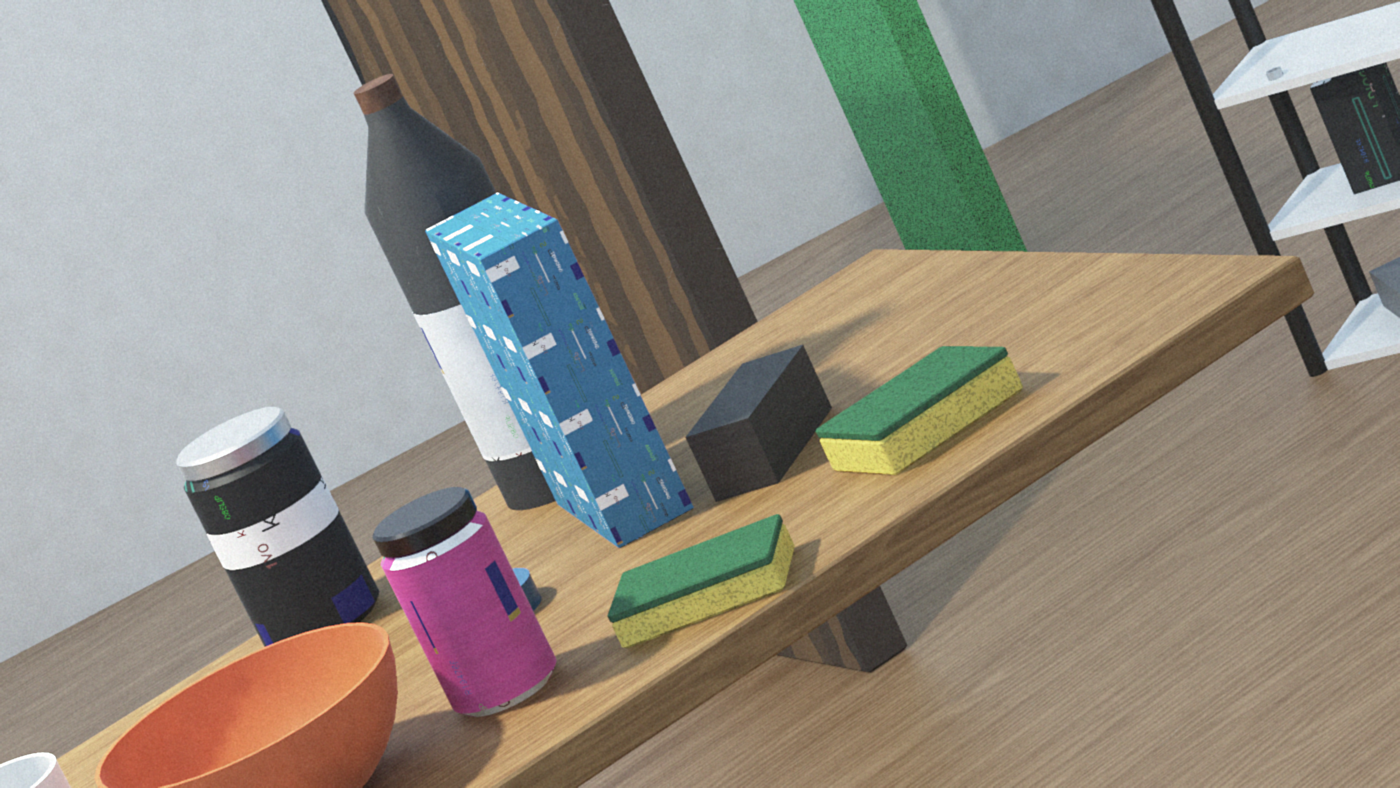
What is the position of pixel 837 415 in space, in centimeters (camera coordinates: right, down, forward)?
(8.8, 1.4, 264.3)

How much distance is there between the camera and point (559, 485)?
2790mm

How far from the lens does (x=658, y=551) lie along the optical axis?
265.0 centimetres

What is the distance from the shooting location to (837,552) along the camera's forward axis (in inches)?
98.30

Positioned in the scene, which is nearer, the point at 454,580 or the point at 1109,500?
the point at 454,580

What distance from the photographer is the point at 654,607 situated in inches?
97.98

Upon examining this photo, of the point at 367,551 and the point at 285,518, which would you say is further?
the point at 367,551

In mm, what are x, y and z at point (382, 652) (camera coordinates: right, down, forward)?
(-188, 153, 2444)

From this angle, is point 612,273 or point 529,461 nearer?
point 529,461

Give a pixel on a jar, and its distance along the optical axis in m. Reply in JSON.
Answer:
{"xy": [464, 602], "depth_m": 2.470}

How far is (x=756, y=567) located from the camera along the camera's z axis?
2471mm

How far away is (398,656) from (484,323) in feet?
0.763

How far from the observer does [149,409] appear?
5.583m

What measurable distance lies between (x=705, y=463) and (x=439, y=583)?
279 millimetres

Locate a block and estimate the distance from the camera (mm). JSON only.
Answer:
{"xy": [759, 423], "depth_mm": 2671}

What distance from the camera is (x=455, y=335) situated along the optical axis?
2.821 meters

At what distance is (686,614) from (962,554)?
1.871 meters

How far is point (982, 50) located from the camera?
581.6cm

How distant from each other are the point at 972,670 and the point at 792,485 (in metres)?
1.395
